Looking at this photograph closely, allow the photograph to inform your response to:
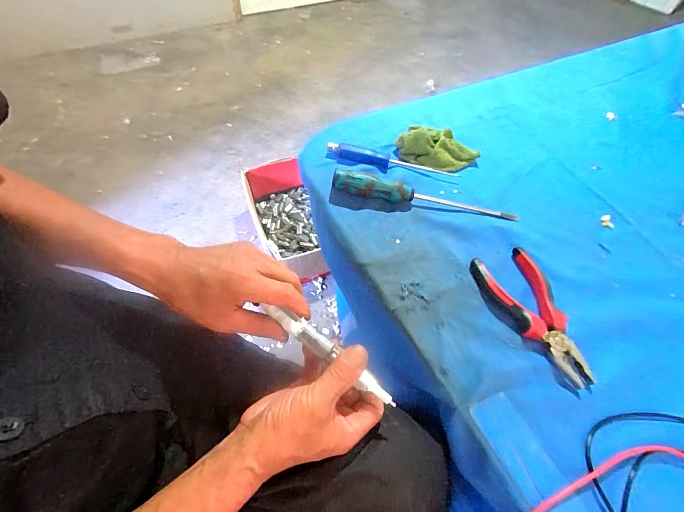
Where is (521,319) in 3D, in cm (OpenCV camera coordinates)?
(19.0, 6.8, 35.2)

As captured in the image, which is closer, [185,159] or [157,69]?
[185,159]

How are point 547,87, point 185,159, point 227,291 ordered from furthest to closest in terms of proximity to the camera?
point 185,159
point 547,87
point 227,291

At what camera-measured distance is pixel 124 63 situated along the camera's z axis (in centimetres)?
172.8

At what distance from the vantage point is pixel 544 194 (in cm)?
47.3

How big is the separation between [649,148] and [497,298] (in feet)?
1.465

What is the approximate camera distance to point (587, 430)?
30.9 centimetres

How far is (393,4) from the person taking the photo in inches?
85.23

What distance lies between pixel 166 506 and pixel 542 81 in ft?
2.665

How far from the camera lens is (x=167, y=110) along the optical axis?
148.6 cm

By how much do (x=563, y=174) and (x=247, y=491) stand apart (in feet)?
1.859

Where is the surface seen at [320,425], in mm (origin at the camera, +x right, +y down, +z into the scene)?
(-18, 142, 276)

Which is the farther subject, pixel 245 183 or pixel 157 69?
pixel 157 69

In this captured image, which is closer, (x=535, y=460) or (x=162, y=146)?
(x=535, y=460)

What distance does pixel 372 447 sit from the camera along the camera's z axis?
312 millimetres

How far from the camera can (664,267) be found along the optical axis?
1.374 feet

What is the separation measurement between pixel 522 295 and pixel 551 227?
12.3cm

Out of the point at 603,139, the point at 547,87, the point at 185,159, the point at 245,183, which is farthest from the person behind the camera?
the point at 185,159

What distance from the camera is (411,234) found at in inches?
16.44

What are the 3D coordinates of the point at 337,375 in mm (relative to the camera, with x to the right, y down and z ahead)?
(-4, 105, 290)

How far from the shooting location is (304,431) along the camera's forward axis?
0.270 m

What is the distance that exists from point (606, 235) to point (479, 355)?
26.7 centimetres

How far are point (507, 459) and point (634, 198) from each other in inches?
16.73
